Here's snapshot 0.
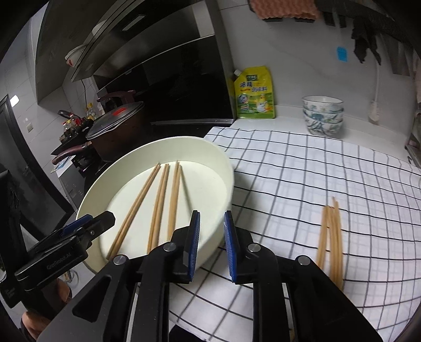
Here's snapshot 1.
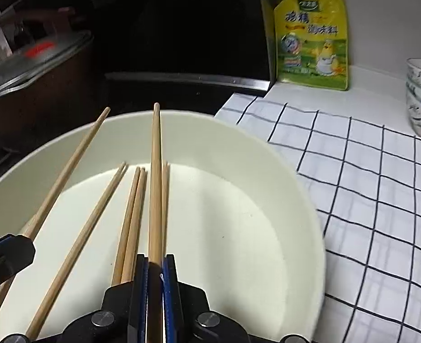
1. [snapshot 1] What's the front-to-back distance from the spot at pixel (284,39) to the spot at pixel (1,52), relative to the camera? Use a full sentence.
Relative to the spot at pixel (284,39), the spot at pixel (1,52) is further back by 33.9 cm.
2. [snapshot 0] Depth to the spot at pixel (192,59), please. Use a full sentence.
Relative to the camera, the spot at pixel (192,59) sits at a depth of 40.4 cm.
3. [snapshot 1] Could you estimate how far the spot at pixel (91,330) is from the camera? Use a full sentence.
Measured from the camera, the spot at pixel (91,330) is 6.4 cm away.
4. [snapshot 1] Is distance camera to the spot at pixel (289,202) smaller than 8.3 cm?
no
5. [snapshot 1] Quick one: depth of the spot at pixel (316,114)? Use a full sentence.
Judging by eye, the spot at pixel (316,114) is 35.2 cm from the camera.
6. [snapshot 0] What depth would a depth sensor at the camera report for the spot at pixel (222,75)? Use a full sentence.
The depth of the spot at pixel (222,75) is 41.2 cm.
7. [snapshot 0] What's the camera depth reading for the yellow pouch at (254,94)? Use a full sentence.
The yellow pouch at (254,94) lies at roughly 46.0 cm from the camera.
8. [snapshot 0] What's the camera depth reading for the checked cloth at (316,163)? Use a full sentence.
Judging by eye, the checked cloth at (316,163) is 29.1 cm from the camera.
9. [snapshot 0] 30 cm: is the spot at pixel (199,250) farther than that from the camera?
no
